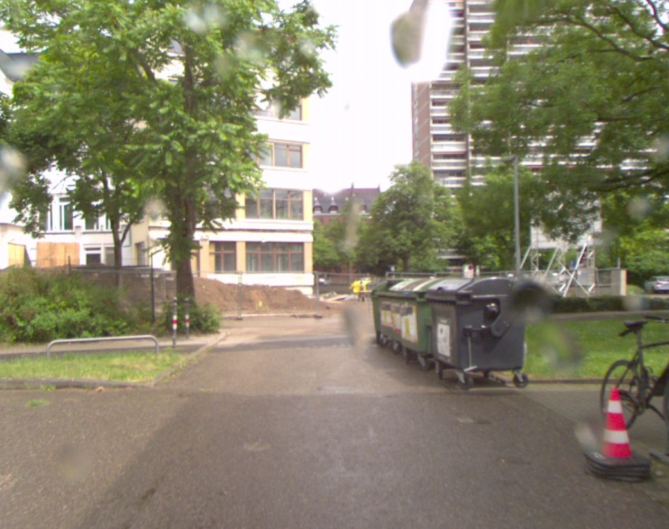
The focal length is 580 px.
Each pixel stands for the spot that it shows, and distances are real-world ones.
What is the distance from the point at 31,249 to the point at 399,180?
33905mm

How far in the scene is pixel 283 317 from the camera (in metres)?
25.8

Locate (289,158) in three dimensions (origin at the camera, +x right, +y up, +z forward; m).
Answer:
(-3.74, 8.28, 45.94)

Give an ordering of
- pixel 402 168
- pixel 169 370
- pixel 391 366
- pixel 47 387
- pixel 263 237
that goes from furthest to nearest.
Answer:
pixel 402 168
pixel 263 237
pixel 391 366
pixel 169 370
pixel 47 387

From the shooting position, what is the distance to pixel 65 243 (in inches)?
1795

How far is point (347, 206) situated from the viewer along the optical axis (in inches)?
2606

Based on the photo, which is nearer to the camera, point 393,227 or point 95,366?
point 95,366

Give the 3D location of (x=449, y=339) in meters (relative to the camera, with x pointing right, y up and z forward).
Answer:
(1.44, -0.96, 7.61)

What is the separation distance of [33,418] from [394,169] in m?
51.9

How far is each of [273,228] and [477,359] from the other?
128ft

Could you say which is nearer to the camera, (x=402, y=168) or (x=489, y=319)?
(x=489, y=319)

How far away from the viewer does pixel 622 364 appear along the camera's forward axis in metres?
10.6

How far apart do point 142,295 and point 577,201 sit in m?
18.7

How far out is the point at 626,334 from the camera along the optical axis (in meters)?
16.4

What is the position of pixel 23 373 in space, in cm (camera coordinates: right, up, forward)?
(-495, -172, 883)

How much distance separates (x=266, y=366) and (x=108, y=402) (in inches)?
141

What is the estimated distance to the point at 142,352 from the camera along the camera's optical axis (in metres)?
12.7

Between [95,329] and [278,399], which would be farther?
[95,329]

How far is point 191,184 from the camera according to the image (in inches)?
534

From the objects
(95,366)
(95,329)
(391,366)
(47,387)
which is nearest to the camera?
(47,387)

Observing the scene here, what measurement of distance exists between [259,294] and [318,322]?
31.1 feet

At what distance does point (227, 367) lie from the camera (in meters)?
10.5

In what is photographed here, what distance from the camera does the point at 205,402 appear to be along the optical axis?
296 inches
